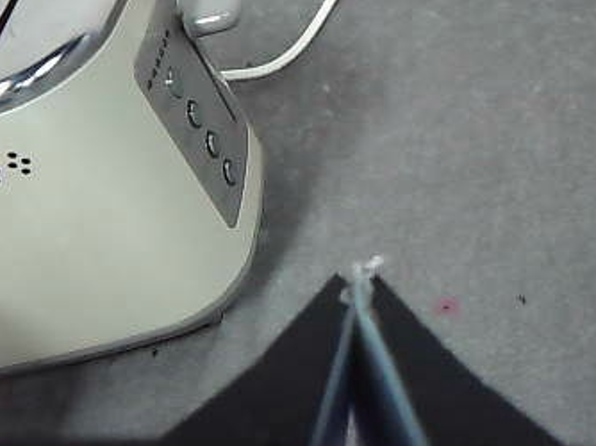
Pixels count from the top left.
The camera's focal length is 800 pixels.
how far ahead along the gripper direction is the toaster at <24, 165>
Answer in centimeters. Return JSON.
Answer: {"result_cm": 18.1}
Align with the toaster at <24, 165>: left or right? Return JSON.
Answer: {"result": "left"}
